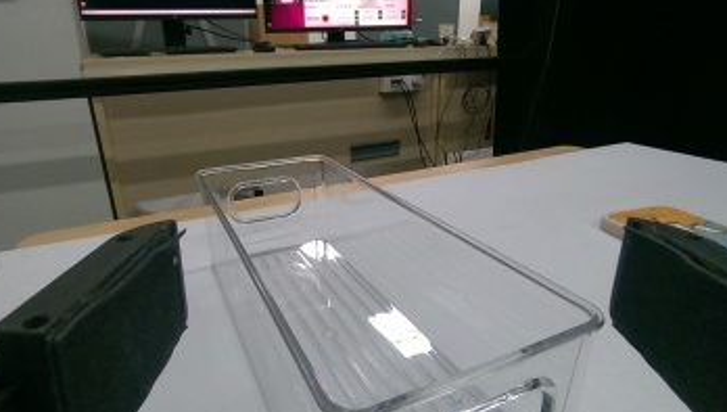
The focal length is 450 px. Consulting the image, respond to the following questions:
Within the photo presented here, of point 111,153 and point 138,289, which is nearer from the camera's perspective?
point 138,289

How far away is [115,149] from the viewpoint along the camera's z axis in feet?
4.34

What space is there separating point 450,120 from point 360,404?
1761mm

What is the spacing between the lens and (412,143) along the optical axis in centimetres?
181.4

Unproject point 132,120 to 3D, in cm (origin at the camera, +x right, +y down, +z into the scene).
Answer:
(-68.9, -25.6, 131.9)

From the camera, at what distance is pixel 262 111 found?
1492mm

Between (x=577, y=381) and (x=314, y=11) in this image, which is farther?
(x=314, y=11)

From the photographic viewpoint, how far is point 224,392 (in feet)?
0.71

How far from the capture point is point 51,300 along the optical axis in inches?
2.33

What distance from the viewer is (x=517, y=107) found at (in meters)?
1.59

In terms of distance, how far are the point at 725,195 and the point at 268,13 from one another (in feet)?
5.46

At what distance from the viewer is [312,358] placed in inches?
9.43

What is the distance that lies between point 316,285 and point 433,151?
1.62 m

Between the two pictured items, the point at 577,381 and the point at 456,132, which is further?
the point at 456,132

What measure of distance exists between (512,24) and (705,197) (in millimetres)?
1199

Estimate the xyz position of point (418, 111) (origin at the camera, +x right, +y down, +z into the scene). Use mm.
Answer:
(216, -369, 1785)

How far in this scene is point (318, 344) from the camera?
0.25 m
